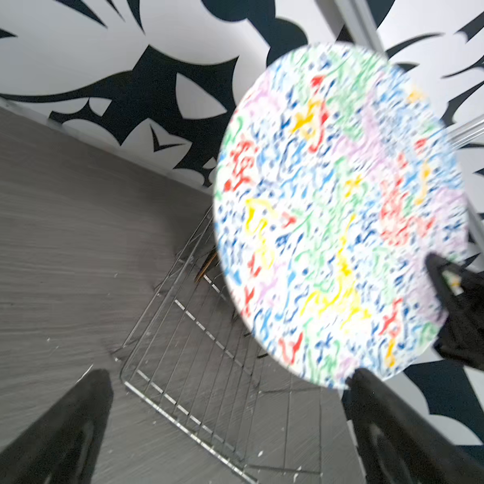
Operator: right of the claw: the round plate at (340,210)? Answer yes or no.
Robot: Yes
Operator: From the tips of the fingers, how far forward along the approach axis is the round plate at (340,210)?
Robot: 0.141 meters
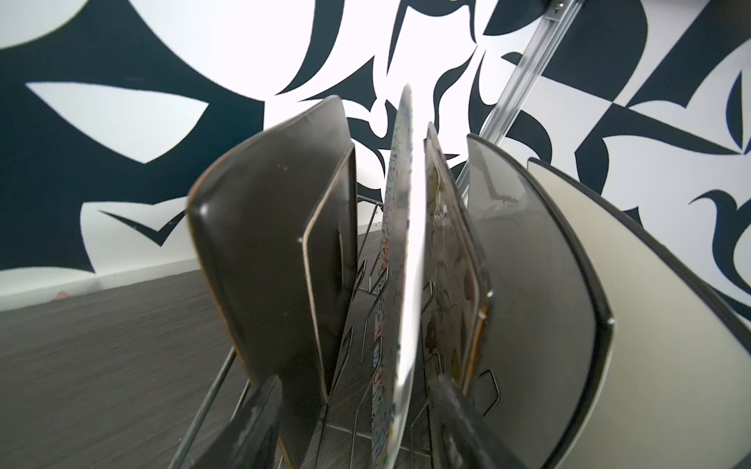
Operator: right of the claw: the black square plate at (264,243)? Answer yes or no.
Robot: No
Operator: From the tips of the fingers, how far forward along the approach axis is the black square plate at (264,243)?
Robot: 0.024 meters
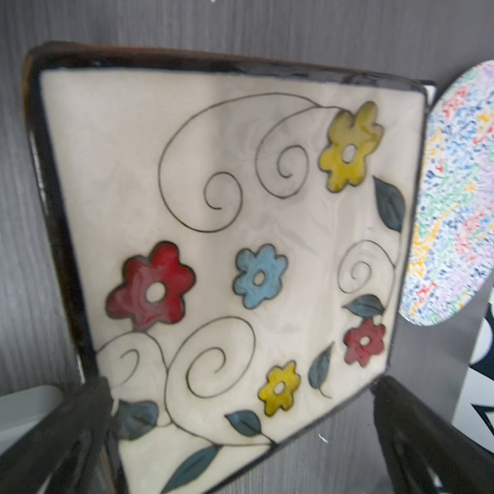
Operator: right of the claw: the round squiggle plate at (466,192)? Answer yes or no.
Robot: Yes
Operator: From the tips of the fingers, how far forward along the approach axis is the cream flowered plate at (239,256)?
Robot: 0.061 meters
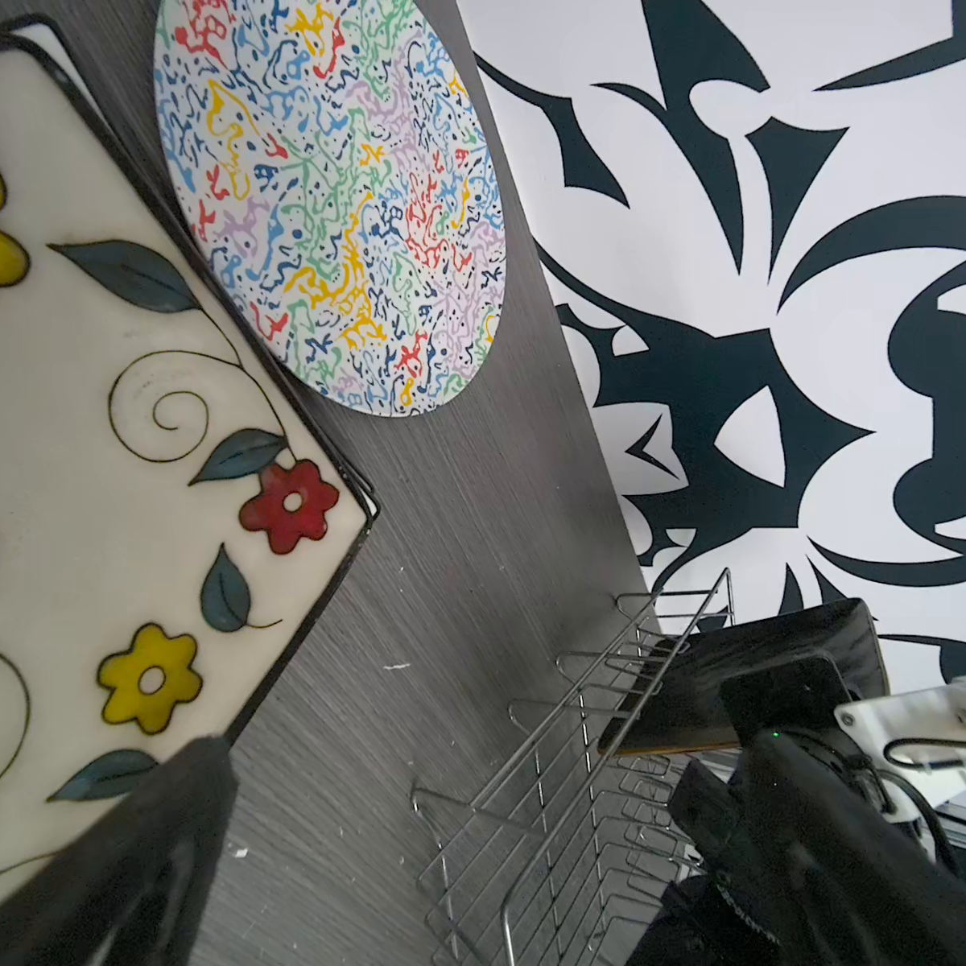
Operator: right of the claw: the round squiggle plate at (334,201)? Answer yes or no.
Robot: No
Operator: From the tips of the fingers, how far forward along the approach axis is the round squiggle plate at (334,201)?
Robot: 0.274 meters
